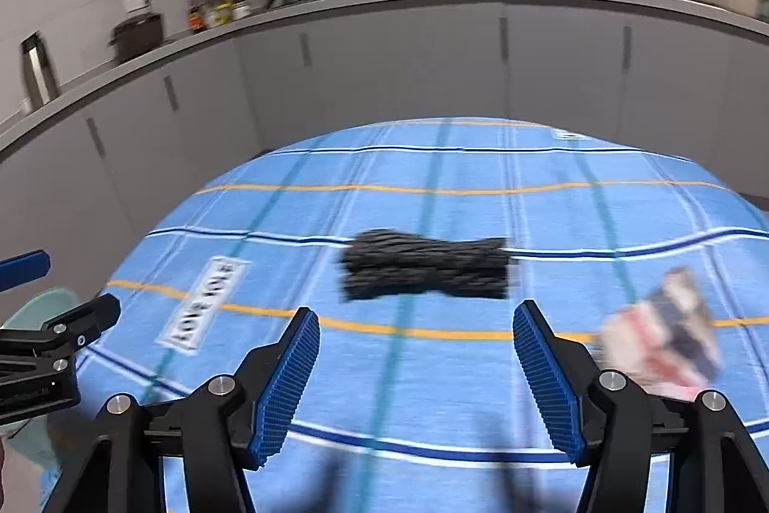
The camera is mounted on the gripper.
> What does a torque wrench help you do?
It helps you tighten a bolt or nut to a set torque.
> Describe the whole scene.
A surface covered in a blue cloth with white, navy, green and orange lines fills the middle of the view, with a dark textured bundle near its centre and a blurry, crumpled patterned item to the right. Black gripper parts with blue pads come in from the bottom and left edges. Behind the surface, grey cabinets run under a counter that holds a few items.
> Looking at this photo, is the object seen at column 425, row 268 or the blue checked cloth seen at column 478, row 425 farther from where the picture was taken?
The object seen at column 425, row 268.
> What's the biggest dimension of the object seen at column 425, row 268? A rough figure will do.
Approximately 11cm.
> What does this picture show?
Black gripper fingers with blue ridged pads reach over a blue checked cloth that has a dark, ridged bundle and a crumpled, multicoloured cloth-like item on it.
